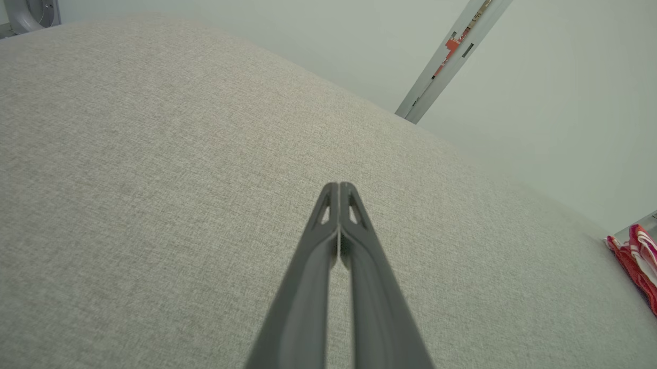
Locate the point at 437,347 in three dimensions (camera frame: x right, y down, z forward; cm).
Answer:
(7.6, 11.4, 17.9)

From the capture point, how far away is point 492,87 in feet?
2.167

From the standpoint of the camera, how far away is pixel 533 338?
21.5cm

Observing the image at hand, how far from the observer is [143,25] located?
31.1 centimetres

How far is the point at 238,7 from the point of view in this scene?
1.978ft

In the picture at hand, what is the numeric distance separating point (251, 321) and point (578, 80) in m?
0.900

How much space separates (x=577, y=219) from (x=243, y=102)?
603mm

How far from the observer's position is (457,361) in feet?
0.586

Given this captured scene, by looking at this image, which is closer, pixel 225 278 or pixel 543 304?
pixel 225 278

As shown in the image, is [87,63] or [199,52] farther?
[199,52]

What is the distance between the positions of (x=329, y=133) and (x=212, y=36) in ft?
0.770

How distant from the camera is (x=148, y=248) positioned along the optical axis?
0.490 feet

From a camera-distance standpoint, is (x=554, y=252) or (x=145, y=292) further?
(x=554, y=252)

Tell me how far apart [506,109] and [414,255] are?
68.4 centimetres

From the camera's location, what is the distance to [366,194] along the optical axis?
9.68 inches

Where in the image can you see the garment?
(645, 270)

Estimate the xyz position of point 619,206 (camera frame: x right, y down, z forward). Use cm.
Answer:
(102.5, 8.0, 84.8)

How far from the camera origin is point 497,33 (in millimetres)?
582
